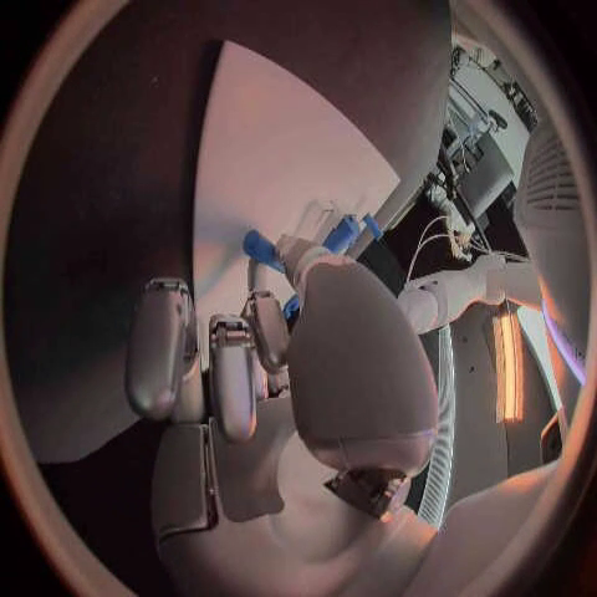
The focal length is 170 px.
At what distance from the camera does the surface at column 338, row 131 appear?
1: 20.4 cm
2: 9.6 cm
2: 9.6 cm
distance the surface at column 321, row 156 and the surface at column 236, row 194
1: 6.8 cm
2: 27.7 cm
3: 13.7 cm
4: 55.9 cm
1: 6.8 cm
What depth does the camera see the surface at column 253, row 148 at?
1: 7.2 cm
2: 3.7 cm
1: 7.2 cm
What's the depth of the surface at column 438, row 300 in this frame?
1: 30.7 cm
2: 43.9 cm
1: 30.7 cm
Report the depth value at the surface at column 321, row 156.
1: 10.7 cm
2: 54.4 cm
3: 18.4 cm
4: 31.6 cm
1: 10.7 cm
